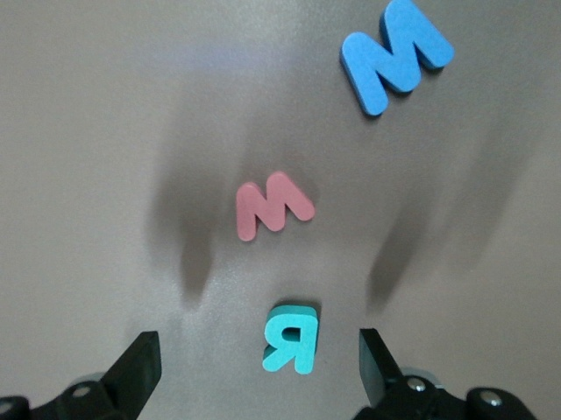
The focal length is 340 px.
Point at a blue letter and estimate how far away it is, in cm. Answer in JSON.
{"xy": [406, 30], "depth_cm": 12.8}
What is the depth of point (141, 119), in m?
0.147
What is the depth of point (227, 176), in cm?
15.2
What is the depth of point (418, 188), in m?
0.151
